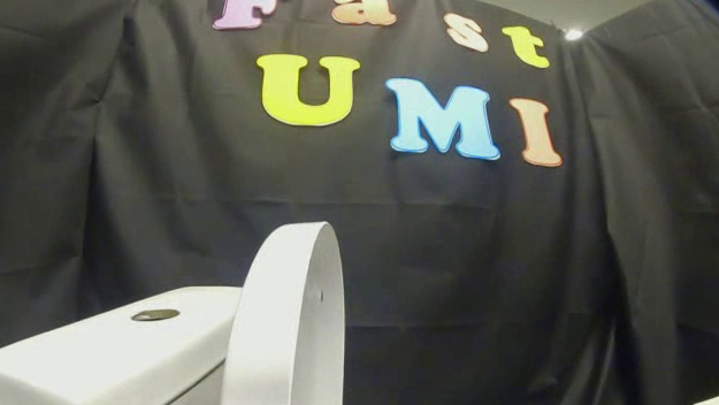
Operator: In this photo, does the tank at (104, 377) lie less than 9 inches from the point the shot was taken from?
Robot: Yes
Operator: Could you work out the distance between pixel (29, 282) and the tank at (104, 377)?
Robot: 31.5 inches
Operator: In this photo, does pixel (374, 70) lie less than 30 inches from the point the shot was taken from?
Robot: No
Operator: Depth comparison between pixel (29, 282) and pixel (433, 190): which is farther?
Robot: Pixel (433, 190)
